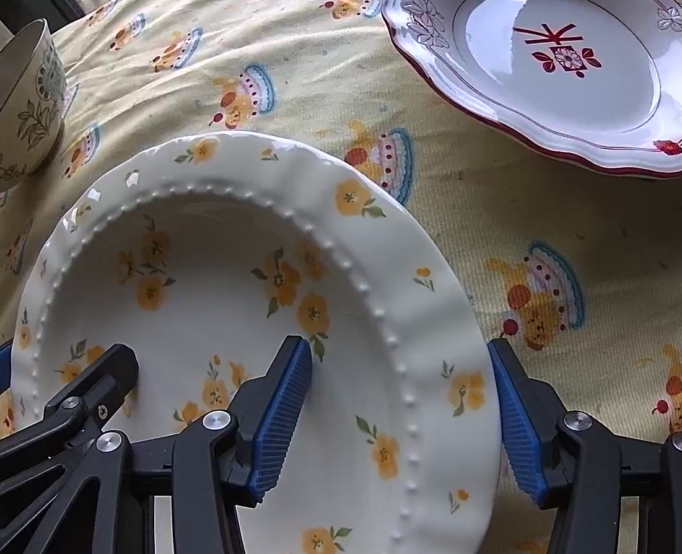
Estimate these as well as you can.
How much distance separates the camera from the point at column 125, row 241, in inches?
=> In camera coordinates, the point at column 125, row 241 has a depth of 5.4 in.
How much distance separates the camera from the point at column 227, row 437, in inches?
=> In camera coordinates, the point at column 227, row 437 has a depth of 3.1 in.
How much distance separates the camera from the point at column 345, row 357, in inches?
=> In camera coordinates, the point at column 345, row 357 has a depth of 4.6 in.
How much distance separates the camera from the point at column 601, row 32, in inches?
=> In camera coordinates, the point at column 601, row 32 has a depth of 5.5 in.
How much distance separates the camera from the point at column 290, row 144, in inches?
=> In camera coordinates, the point at column 290, row 144 has a depth of 4.7 in.
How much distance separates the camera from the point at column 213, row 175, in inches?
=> In camera coordinates, the point at column 213, row 175 has a depth of 4.9 in.
